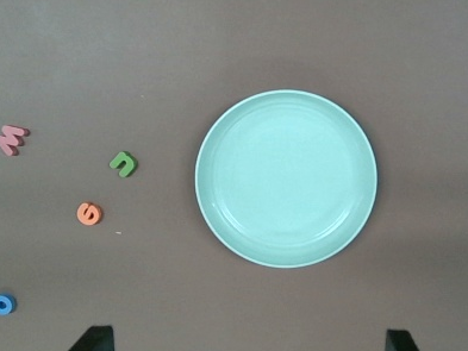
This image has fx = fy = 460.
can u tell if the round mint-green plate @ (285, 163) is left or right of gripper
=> right
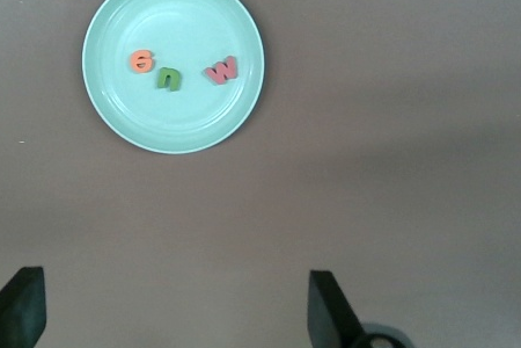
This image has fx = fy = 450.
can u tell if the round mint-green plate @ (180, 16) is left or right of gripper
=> left
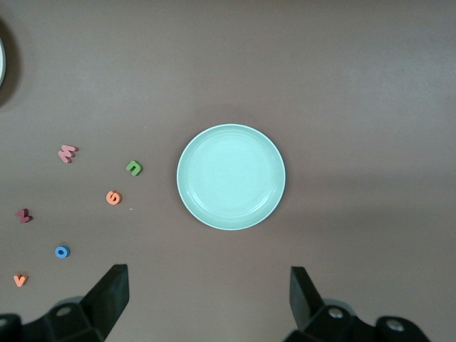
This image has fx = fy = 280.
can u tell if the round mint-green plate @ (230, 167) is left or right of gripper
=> right
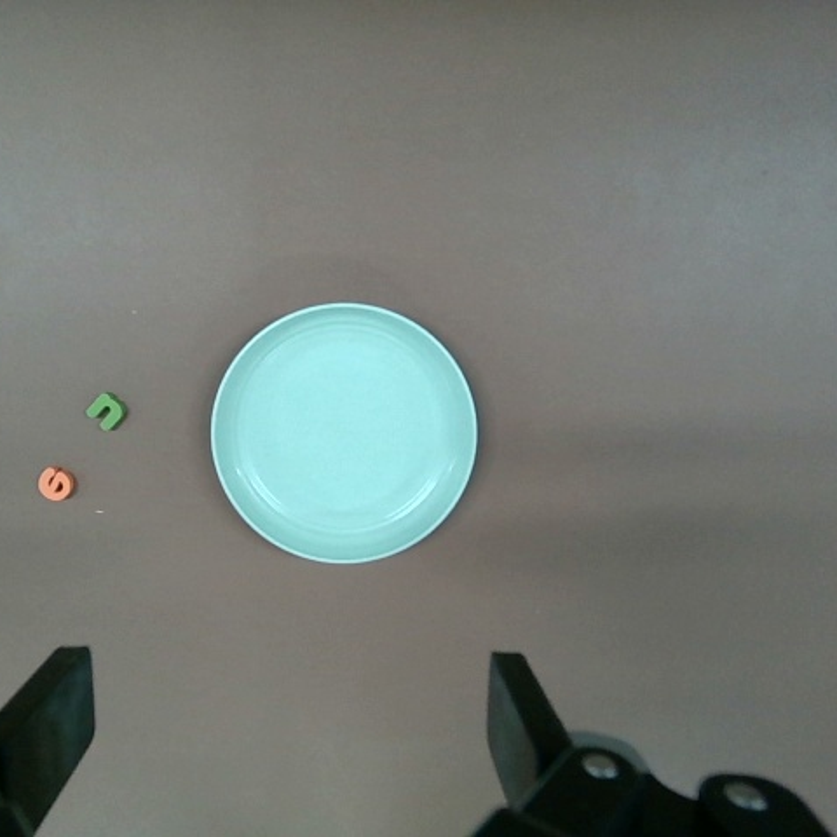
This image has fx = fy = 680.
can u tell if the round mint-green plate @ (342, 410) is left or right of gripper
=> right
